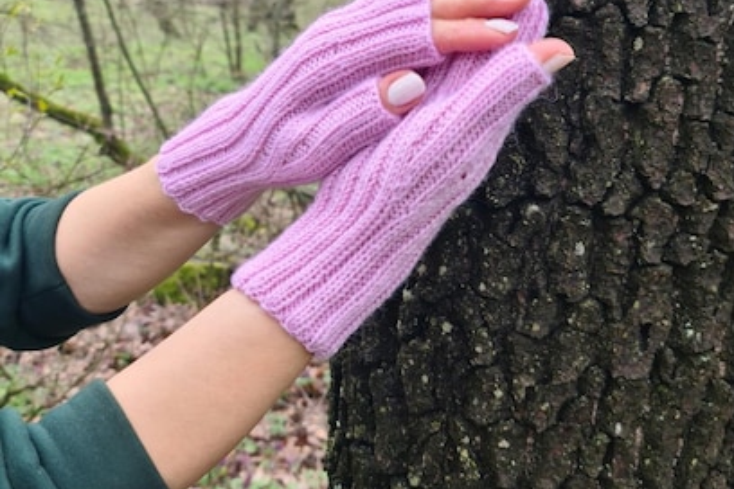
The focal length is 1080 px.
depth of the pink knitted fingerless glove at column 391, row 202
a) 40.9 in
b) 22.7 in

b

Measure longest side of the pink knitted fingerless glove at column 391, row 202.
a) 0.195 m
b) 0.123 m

a

